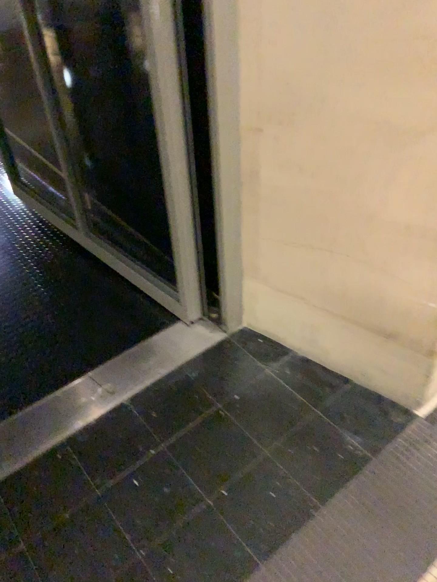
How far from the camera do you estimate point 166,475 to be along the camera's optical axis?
126cm

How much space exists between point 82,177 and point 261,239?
0.79 metres

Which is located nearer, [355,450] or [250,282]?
[355,450]

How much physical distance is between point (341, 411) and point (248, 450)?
295 mm

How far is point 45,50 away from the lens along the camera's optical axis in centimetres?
157

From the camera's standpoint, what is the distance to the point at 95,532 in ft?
3.78

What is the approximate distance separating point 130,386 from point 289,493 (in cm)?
57

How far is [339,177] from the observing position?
112 centimetres

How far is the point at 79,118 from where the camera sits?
5.50 ft

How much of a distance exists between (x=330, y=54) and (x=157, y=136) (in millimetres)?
507

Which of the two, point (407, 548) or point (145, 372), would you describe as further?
point (145, 372)

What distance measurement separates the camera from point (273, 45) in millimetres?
1038

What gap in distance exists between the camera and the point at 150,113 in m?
1.30

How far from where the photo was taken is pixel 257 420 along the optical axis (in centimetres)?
137

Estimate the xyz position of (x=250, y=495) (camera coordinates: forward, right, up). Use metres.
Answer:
(1.20, 0.08, -0.52)

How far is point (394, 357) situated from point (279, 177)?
0.58 metres

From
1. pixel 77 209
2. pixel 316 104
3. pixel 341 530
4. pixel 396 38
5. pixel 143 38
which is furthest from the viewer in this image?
pixel 77 209

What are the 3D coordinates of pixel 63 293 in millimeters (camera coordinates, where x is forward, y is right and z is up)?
(1892, -602, -33)

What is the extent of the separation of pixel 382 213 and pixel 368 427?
604 millimetres

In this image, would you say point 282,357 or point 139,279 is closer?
point 282,357

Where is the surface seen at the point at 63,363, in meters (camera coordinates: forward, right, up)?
(1.59, -0.50, -0.26)

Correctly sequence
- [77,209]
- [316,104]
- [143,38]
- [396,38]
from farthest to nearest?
[77,209]
[143,38]
[316,104]
[396,38]

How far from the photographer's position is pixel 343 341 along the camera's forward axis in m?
1.41
